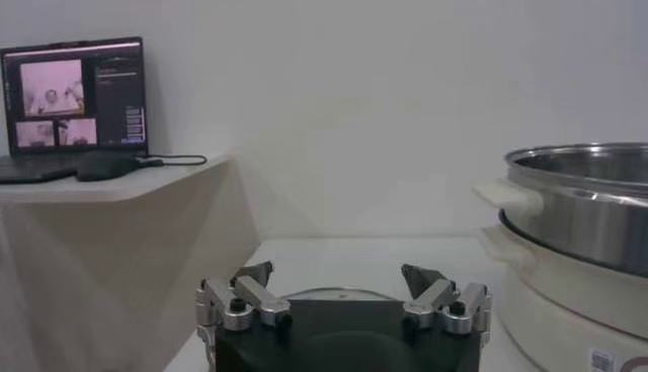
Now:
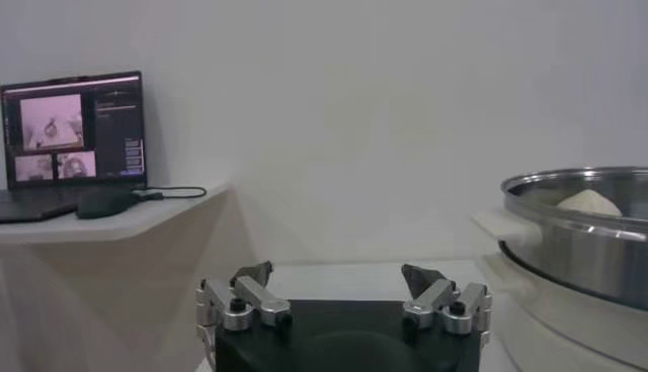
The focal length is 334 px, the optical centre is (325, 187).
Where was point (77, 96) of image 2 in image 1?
[78, 61]
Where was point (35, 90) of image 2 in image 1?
[36, 54]
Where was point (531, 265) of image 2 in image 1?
[530, 235]
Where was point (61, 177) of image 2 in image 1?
[62, 143]
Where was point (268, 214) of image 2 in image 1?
[269, 187]
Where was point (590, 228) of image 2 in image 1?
[594, 196]
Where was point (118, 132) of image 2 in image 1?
[119, 100]
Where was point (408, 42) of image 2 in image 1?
[416, 12]
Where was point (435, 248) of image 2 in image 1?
[436, 224]
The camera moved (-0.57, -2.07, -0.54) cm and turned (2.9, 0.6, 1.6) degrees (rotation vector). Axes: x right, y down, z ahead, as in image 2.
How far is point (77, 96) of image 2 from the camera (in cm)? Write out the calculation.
In image 1: (78, 61)
Lens distortion: small
Without the rotation = (78, 61) rotated by (-2.9, -0.6, -1.6) degrees = (74, 86)
Disparity in y = 86 - 96 = -10 px
Pixels from centre = 86 - 187 = -101 px
Depth = (focal length * move down - pixels from centre * move ahead) / disparity = (334 * (-2.07) - (-101) * (-0.54)) / (-10) = (-691.38 - 54.54) / (-10) = -745.92 / (-10) = 74.6 cm
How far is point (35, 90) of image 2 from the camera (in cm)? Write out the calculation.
In image 1: (36, 54)
Lens distortion: small
Without the rotation = (36, 54) rotated by (-2.9, -0.6, -1.6) degrees = (32, 80)
Disparity in y = 80 - 90 = -10 px
Pixels from centre = 80 - 187 = -107 px
Depth = (focal length * move down - pixels from centre * move ahead) / disparity = (334 * (-2.07) - (-107) * (-0.54)) / (-10) = (-691.38 - 57.78) / (-10) = -749.16 / (-10) = 74.9 cm
